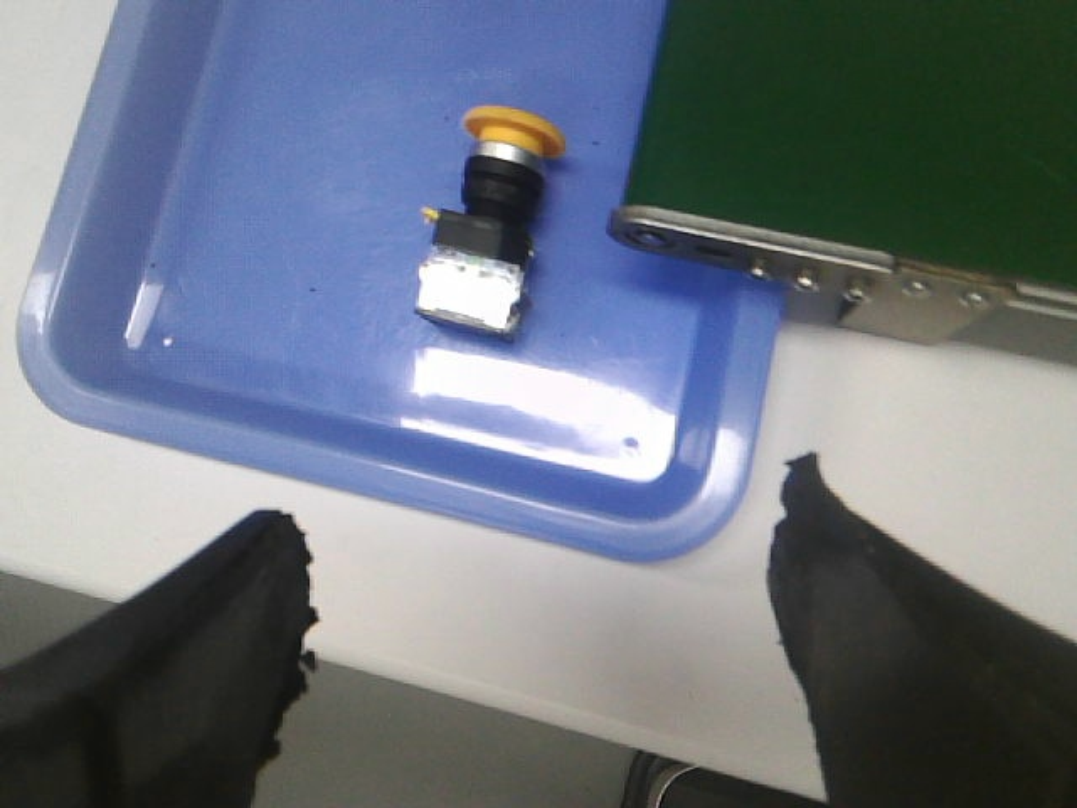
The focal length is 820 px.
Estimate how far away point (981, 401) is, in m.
0.291
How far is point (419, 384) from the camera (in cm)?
31.4
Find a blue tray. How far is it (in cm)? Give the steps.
Pixel: (219, 302)
Endpoints: (76, 140), (779, 315)
Size in pixels = sqrt((779 - 76)^2 + (315 - 140)^2) = 724 px
Physical size ≈ 26.6 cm
Depth = focal length * physical size / size in pixels = 820 * 26.6 / 724 = 30.1 cm
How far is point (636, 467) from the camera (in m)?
0.299
